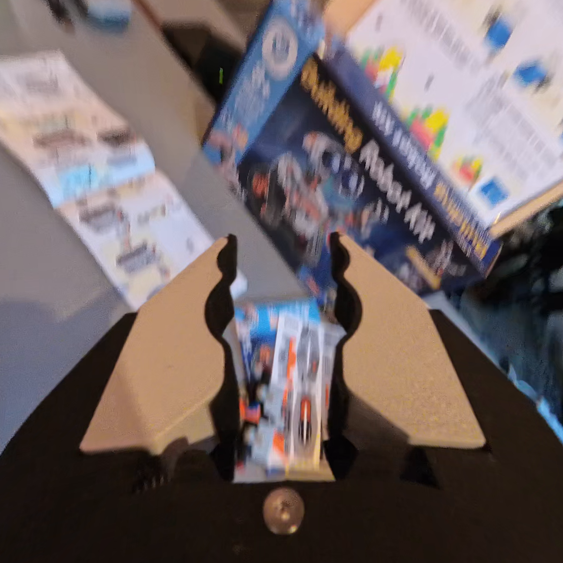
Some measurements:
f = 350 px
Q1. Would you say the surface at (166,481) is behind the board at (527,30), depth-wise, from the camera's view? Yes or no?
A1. no

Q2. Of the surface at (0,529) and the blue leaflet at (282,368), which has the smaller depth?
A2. surface at (0,529)

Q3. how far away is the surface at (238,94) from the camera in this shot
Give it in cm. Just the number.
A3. 39.0

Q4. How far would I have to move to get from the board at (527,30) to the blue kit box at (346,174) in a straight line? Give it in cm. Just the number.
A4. 23.3

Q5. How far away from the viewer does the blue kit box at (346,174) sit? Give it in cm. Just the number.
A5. 34.8

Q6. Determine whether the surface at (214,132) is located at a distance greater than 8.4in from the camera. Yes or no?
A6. yes

